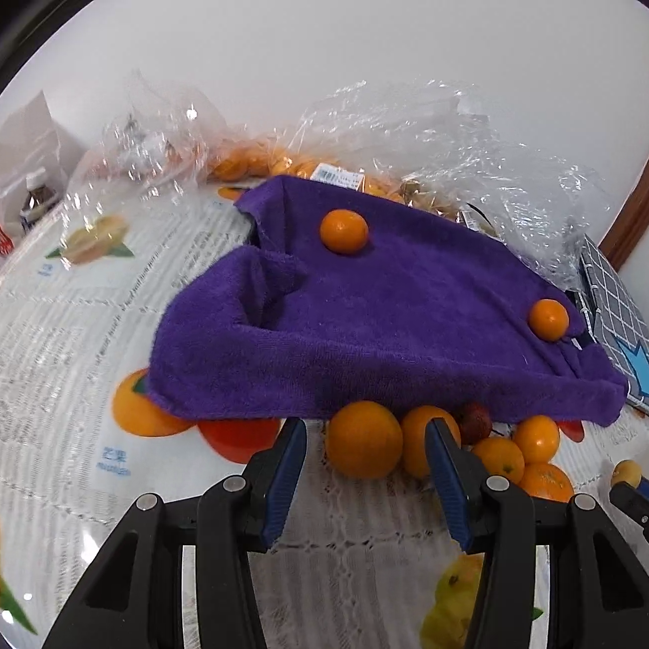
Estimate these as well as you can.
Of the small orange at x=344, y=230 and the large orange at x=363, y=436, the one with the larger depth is the small orange.
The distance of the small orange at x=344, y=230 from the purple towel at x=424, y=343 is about 4 inches.
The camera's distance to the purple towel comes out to 8 inches.
